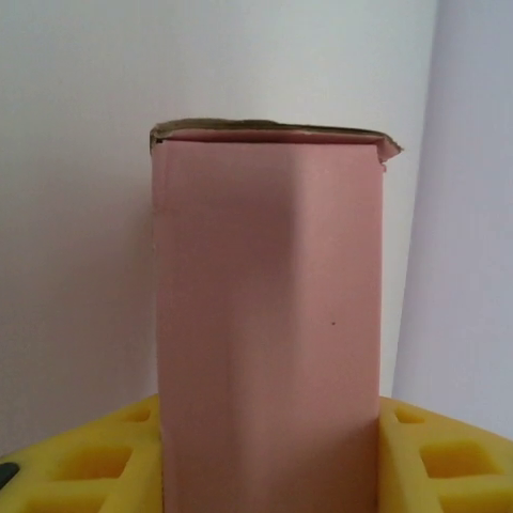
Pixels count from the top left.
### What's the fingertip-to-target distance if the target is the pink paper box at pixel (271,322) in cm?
3.5

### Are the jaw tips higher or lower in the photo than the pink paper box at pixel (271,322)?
lower

